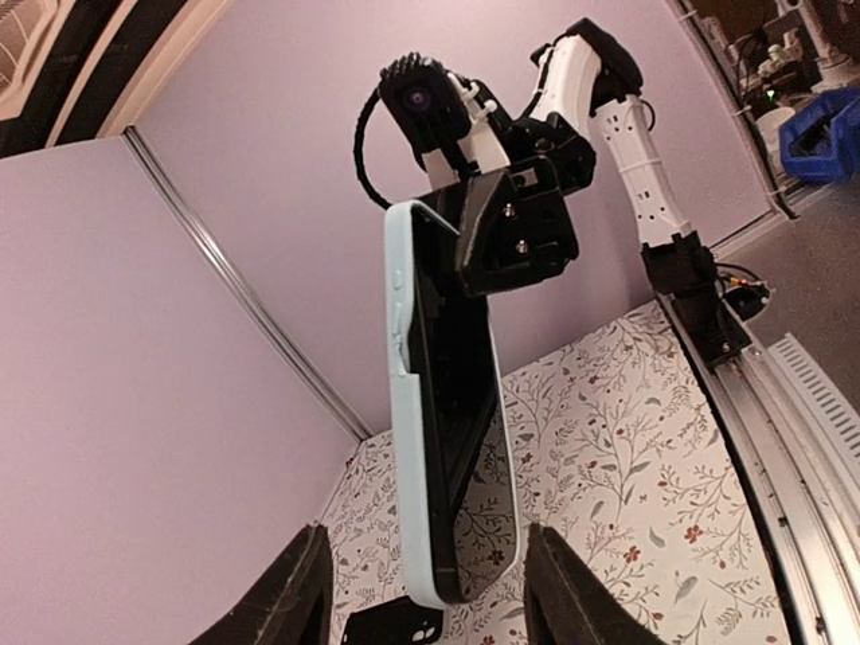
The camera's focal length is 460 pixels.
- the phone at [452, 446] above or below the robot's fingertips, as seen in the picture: above
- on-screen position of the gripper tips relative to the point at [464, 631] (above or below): above
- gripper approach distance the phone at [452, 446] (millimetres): 57
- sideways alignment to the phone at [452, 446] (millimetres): 9 to the right
